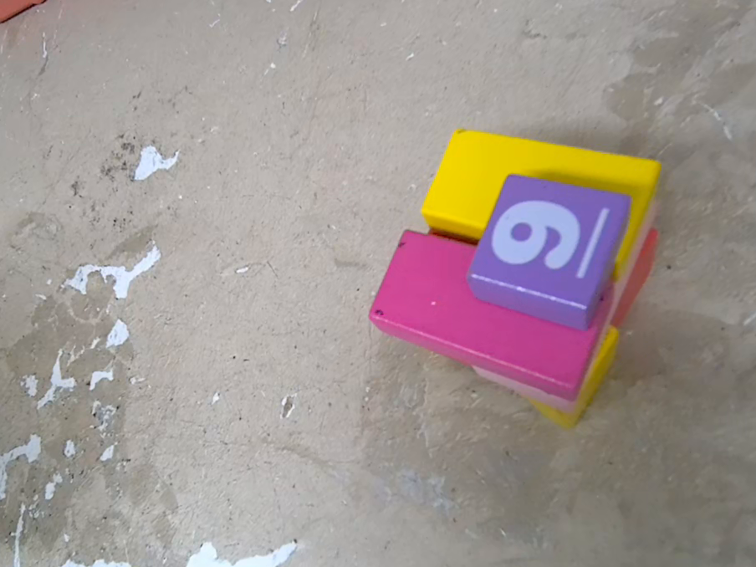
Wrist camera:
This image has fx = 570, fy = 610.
will need to grip the purple cube, how wide is it
Round it.

3cm

Do you think the magenta block at (431, 311) or the purple cube is closer to the camera?

the purple cube

